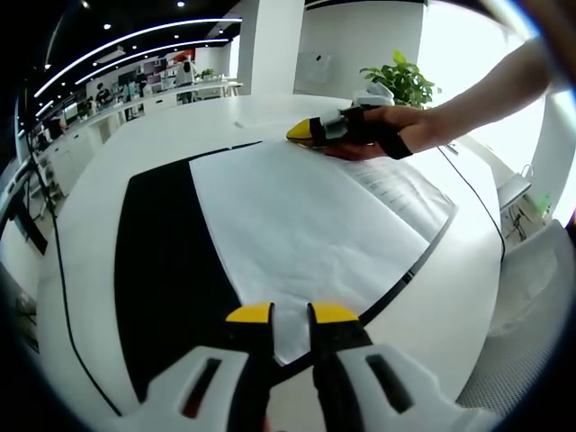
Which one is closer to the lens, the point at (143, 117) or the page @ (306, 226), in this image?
The page @ (306, 226), I think.
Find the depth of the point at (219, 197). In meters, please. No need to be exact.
Depth: 0.20 m.
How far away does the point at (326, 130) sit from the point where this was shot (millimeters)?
Looks like 264 mm.
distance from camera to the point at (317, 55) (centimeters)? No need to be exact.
Around 236 cm.
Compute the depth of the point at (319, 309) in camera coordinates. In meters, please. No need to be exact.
Somewhere near 0.10 m.
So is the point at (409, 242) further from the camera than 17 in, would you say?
No.
